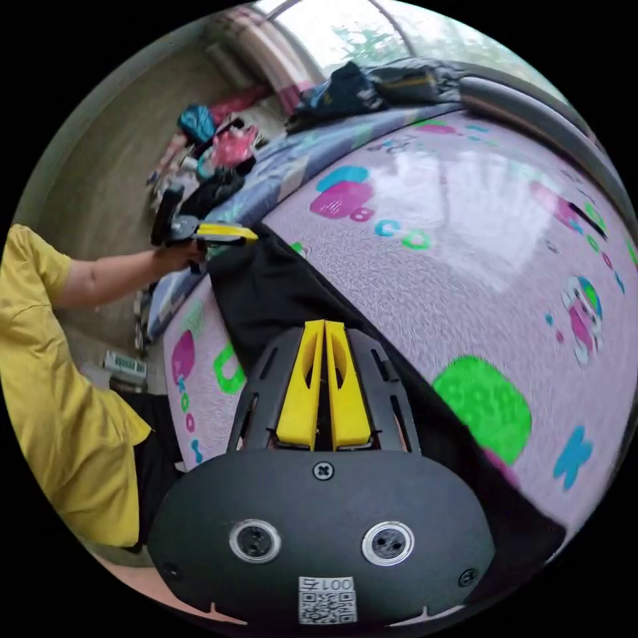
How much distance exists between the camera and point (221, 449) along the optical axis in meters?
0.254

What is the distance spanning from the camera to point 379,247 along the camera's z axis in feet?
0.889

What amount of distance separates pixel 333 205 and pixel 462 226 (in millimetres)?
265

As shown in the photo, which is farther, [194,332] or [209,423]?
[194,332]

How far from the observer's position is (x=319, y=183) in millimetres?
433

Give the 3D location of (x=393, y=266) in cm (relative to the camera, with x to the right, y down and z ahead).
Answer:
(10.2, -8.4, 24.9)

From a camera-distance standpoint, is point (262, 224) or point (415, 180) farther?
point (262, 224)

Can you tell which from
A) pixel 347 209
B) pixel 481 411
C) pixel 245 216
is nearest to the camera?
pixel 481 411

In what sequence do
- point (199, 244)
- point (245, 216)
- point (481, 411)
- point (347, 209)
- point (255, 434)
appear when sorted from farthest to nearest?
point (245, 216) → point (347, 209) → point (199, 244) → point (481, 411) → point (255, 434)

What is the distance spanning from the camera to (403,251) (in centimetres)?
25.0

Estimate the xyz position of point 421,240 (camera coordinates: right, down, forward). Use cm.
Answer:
(14.9, -12.8, 24.3)

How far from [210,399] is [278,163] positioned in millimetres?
778

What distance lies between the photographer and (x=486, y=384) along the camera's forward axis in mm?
150

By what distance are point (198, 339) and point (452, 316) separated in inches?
19.37

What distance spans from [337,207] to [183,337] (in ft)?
1.645

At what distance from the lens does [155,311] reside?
495 millimetres

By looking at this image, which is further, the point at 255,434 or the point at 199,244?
the point at 199,244

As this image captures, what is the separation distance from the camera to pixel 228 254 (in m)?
0.384

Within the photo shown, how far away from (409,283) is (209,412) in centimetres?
40.1

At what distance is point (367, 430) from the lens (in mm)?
61

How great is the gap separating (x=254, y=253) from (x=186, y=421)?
397mm

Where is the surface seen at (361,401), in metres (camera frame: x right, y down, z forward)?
(0.016, 0.030, 0.071)

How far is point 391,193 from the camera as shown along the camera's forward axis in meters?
0.306
